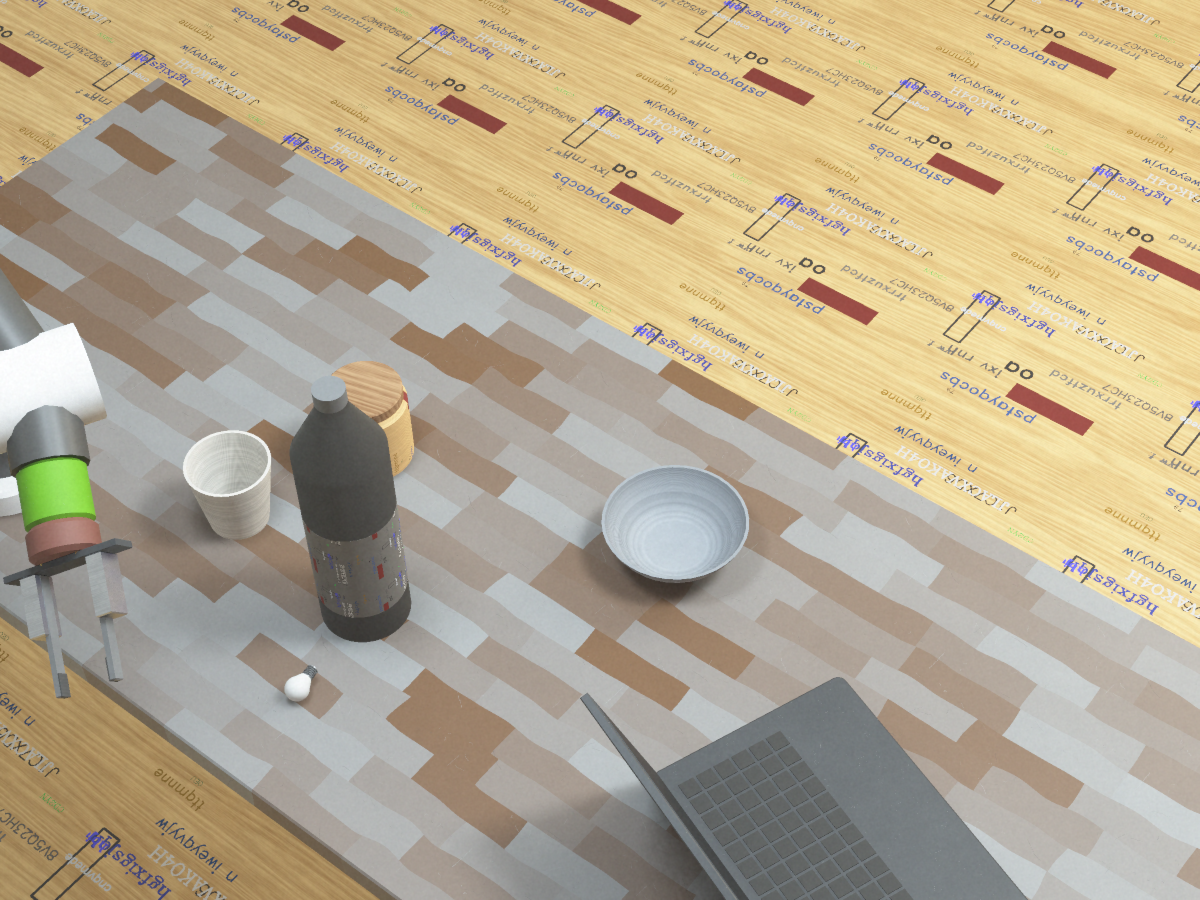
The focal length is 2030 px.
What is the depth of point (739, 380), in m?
3.15
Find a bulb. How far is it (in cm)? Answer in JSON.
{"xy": [300, 684], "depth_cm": 189.7}
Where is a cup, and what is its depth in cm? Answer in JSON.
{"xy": [228, 475], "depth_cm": 205.9}
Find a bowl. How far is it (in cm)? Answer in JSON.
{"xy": [675, 523], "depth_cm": 203.9}
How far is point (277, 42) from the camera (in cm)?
373.6
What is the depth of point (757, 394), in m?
3.13
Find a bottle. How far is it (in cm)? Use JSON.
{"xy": [350, 516], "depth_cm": 181.3}
